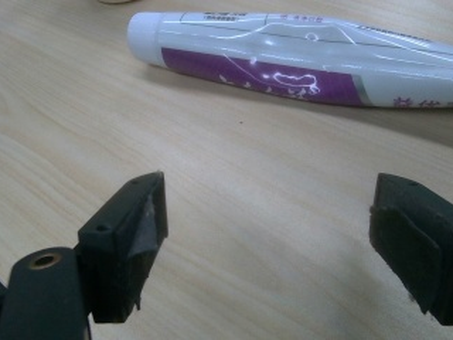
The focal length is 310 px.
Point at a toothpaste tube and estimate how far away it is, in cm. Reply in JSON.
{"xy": [323, 67], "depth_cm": 14.0}
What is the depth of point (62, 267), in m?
0.061
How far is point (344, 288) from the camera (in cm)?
11.6
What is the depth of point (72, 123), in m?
0.174
